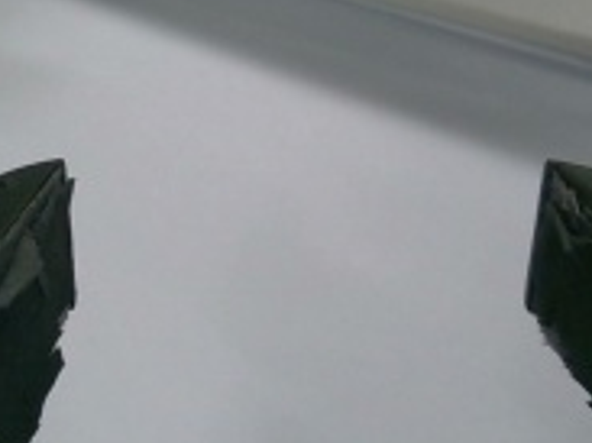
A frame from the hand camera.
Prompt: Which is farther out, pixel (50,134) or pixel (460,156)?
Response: pixel (50,134)

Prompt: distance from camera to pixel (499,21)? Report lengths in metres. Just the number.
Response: 0.251

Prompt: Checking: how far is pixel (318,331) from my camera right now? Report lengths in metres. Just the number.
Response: 0.214

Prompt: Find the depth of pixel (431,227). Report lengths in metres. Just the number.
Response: 0.224

